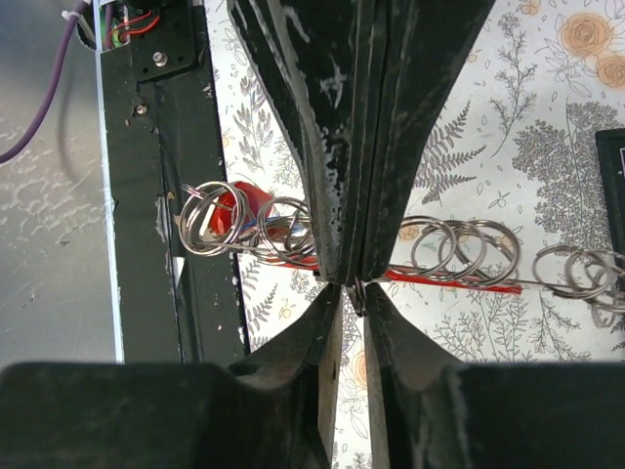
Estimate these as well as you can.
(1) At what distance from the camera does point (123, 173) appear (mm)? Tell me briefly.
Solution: Point (123, 173) sits 439 mm from the camera.
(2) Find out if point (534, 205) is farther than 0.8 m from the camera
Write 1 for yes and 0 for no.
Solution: 0
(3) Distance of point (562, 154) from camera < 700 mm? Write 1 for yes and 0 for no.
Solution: 1
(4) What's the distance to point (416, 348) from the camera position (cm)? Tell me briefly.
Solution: The camera sees point (416, 348) at a depth of 8.5 cm.
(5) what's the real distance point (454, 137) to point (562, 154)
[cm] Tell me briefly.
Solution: A string stretched from point (454, 137) to point (562, 154) would measure 8.8 cm.
